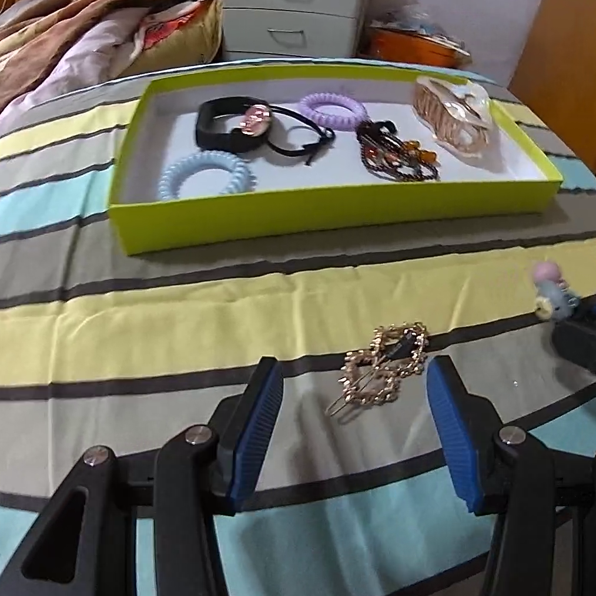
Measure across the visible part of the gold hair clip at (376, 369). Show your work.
True span ≈ 2.6 cm
Endpoints: (360, 349), (397, 396)
Apparent span = √((397 − 360)² + (396 − 349)²) = 60 px
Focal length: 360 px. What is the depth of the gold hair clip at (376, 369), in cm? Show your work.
Depth = focal length × true span ÷ apparent span = 360 × 2.6 ÷ 60 = 15.6 cm
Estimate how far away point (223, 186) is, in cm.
19.6
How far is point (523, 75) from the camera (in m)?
1.085
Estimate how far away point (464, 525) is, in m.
0.113
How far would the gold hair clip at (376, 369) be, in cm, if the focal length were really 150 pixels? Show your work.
Depth = focal length × true span ÷ apparent span = 150 × 2.6 ÷ 60 = 6.5 cm
